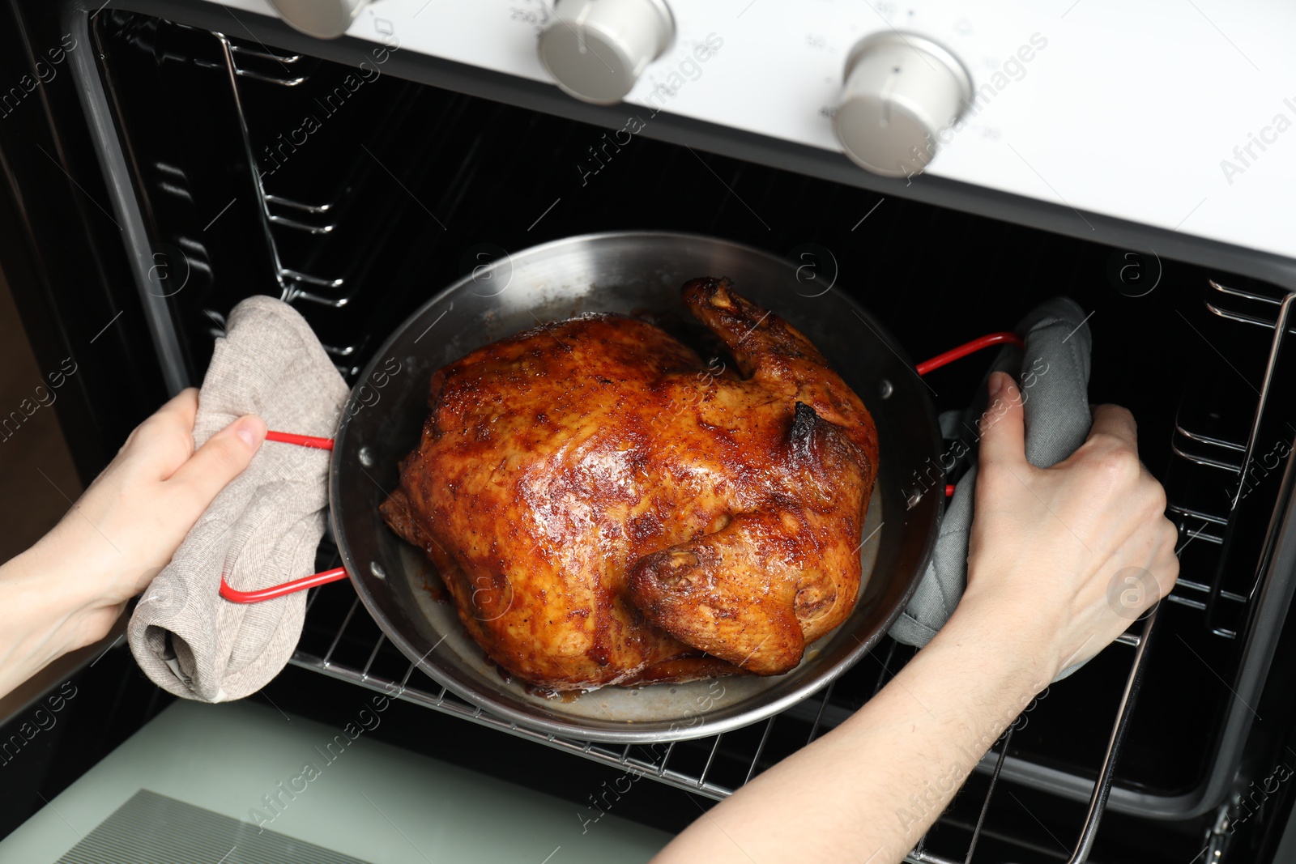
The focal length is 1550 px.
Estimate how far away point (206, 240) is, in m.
0.822
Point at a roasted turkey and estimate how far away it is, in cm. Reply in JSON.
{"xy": [641, 496], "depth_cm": 74.6}
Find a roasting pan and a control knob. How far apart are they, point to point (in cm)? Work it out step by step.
Roasting pan: at (656, 294), depth: about 88.4 cm
Control knob: at (898, 101), depth: about 57.8 cm
Offset across the image: about 10.0 cm
Depth offset = 88.4 - 57.8 = 30.6 cm
Straight-line distance = sqrt(offset across the image^2 + depth offset^2) = sqrt(10.0^2 + 30.6^2) = 32.2 cm
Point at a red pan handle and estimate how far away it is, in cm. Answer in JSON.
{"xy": [296, 582], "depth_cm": 77.9}
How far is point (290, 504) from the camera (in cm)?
80.4
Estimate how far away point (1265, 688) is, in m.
0.748
